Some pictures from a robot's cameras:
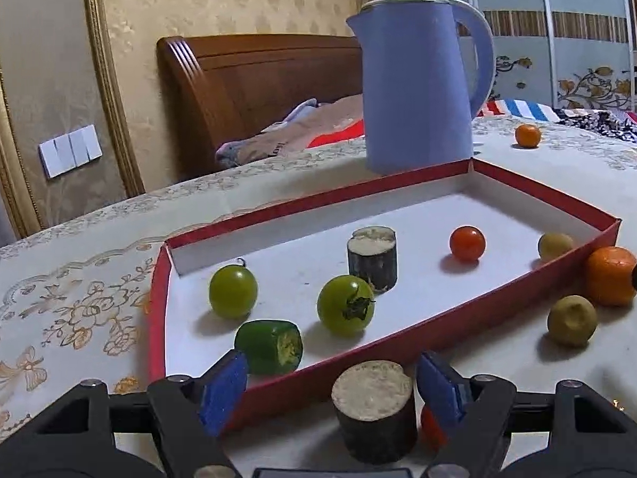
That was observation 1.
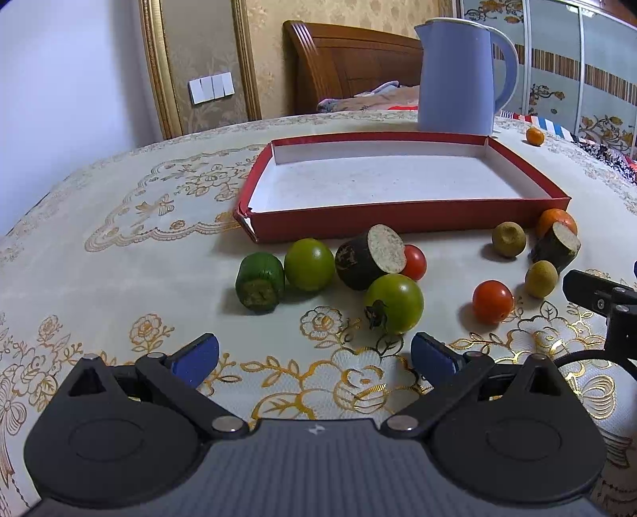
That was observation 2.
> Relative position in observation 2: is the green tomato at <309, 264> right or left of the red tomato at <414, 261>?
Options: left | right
left
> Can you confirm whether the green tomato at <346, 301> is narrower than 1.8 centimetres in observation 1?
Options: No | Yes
No
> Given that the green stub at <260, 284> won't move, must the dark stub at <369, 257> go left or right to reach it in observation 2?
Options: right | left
left
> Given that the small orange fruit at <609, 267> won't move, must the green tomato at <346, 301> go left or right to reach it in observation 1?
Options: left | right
right
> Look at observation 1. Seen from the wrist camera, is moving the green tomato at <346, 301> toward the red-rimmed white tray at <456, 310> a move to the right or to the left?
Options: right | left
right
